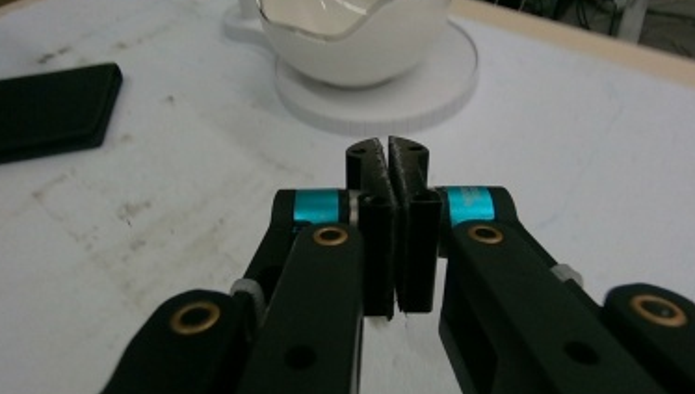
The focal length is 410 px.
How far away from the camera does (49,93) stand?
0.321 meters

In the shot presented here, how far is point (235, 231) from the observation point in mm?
242

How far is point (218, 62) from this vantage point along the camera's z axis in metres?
0.364

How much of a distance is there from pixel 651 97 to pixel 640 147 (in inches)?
2.37

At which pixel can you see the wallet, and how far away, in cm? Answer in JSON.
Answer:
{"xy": [32, 112], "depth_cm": 30.7}

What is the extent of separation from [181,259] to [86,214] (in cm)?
8.1

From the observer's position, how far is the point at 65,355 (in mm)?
202

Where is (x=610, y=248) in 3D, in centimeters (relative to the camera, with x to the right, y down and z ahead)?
(14.1, 2.7, 21.4)

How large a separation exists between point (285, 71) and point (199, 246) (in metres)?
0.159

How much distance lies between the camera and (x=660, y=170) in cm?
24.5

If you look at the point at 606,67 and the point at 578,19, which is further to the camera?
the point at 578,19

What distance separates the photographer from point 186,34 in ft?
1.319

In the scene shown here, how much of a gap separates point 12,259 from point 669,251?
37.3 cm

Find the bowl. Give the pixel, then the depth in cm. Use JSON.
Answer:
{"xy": [357, 28], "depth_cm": 23.5}

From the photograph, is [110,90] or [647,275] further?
[110,90]

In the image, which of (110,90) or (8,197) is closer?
(8,197)

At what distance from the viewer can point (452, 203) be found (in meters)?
0.091

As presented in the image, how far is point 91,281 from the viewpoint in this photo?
0.748 feet

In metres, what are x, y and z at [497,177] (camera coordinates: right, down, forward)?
(0.094, -0.012, 0.253)
